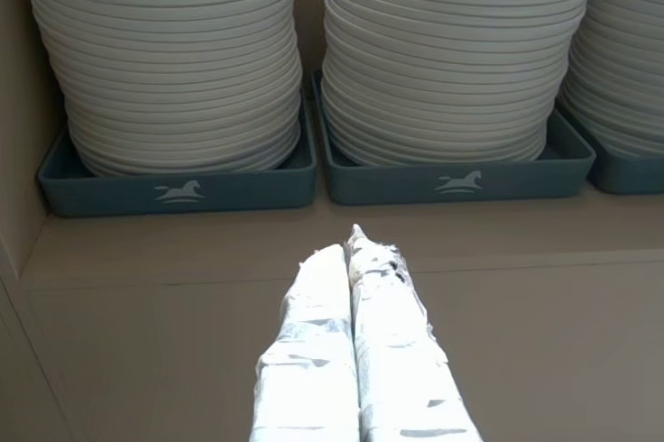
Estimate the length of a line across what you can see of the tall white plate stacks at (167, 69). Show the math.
Physical size ≈ 22.4 cm
Edge pixels: (53, 69), (300, 69)
Size in the image = 300 − 53 = 247 px
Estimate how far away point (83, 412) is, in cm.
60.7
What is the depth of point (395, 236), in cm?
52.1
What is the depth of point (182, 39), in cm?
46.1
